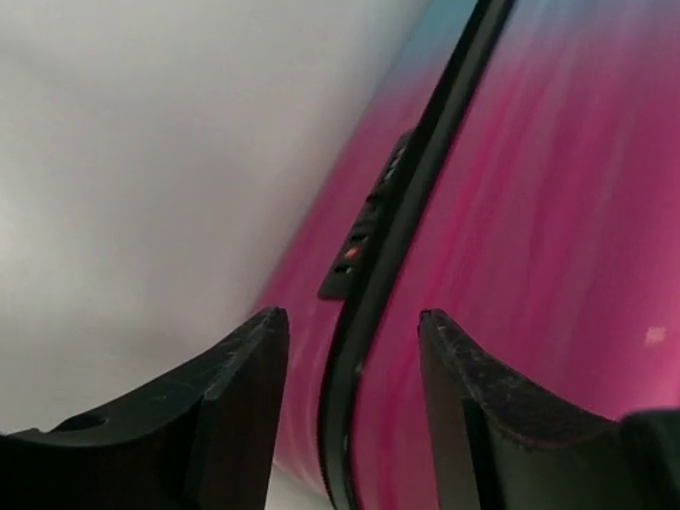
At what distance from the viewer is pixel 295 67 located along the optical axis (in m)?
0.34

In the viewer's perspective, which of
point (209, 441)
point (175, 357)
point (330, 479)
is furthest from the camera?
point (175, 357)

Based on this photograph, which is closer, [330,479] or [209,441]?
[209,441]

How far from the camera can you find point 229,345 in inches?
4.42

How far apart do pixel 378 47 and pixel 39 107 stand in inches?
8.54

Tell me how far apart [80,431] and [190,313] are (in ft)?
0.75

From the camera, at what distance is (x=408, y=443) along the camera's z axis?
0.603 feet

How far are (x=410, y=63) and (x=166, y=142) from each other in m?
0.17

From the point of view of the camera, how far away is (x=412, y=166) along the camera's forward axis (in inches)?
9.20

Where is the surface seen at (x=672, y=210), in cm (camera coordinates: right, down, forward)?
(9.6, -1.3, 15.3)

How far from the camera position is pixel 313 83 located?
0.34 metres

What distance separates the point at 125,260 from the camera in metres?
0.27

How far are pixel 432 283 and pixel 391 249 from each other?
0.03 m

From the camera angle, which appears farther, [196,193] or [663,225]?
[196,193]

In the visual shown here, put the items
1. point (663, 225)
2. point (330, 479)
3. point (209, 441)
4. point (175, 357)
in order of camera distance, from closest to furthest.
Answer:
point (209, 441) < point (663, 225) < point (330, 479) < point (175, 357)

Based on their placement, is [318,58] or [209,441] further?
[318,58]

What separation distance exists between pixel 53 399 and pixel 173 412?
0.681 ft

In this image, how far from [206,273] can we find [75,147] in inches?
3.41

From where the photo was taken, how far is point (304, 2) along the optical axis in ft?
1.12

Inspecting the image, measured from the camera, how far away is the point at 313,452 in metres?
0.22

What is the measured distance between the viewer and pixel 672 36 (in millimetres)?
179

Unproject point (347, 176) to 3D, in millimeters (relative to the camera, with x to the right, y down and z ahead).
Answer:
(5, -46, 327)

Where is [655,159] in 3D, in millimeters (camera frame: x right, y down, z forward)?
(96, -29, 162)
